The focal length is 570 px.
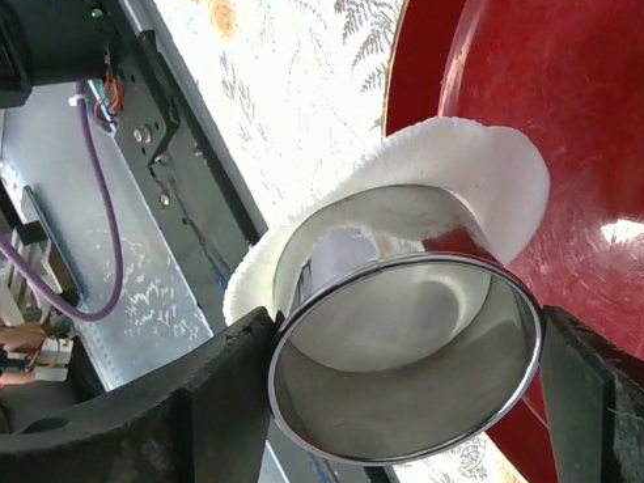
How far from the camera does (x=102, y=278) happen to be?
702 millimetres

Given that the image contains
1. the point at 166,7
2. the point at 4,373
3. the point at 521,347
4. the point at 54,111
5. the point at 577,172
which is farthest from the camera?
the point at 4,373

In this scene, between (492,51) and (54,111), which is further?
(54,111)

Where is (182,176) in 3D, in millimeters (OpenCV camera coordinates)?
(-104, -50, 455)

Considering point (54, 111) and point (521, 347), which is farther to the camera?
point (54, 111)

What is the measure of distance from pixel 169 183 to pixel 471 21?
1.035 feet

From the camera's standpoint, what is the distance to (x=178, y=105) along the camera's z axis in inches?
16.74

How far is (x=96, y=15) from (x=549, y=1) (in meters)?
0.36

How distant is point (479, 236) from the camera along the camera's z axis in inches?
5.23

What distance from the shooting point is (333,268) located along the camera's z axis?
0.12 meters

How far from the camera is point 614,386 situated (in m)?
0.08

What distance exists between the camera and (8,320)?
100.1 cm

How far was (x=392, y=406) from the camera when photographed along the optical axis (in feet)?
0.49

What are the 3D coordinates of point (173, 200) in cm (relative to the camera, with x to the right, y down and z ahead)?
(-11.6, -3.2, 47.8)

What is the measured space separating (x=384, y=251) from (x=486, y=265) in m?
0.02

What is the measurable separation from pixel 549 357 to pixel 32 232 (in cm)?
84.2

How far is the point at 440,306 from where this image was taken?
15.1 cm

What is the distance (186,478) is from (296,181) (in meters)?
0.27

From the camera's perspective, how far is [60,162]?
2.226 ft

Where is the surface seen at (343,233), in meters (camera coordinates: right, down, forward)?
(0.005, -0.002, 0.131)

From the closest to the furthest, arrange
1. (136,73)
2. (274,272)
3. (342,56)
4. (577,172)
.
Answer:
1. (274,272)
2. (577,172)
3. (342,56)
4. (136,73)

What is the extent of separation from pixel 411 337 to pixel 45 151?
0.66 m

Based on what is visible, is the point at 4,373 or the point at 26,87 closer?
the point at 26,87
